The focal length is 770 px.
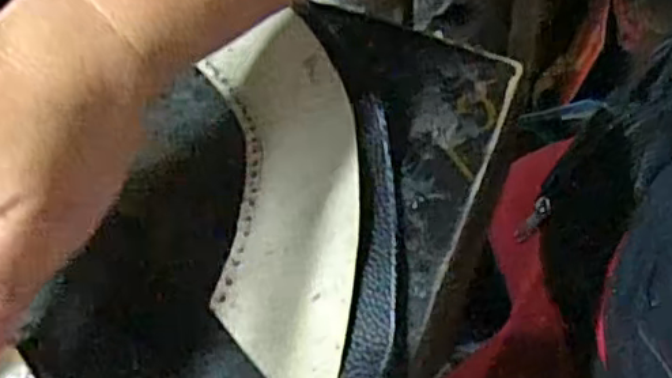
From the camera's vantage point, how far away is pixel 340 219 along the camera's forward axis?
1.009 ft

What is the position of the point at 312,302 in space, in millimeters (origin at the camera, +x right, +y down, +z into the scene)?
(-8, 43, 292)

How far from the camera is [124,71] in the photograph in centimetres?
25.5

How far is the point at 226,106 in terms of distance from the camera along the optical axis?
1.151 feet

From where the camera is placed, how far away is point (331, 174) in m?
0.318

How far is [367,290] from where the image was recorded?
0.296 m

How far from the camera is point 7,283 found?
0.725 feet

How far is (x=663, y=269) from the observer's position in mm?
322

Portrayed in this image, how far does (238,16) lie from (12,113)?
80 mm

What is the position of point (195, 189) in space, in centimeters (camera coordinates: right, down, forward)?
(-5.6, 0.2, 34.2)

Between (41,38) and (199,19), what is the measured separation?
0.153 feet

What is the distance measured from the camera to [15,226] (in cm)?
22.7

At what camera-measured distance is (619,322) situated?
352 millimetres

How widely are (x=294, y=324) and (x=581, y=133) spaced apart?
21.8 cm

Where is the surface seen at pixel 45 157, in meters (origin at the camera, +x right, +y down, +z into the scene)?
(-0.078, -0.008, 0.236)

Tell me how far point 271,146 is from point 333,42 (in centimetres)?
5.5
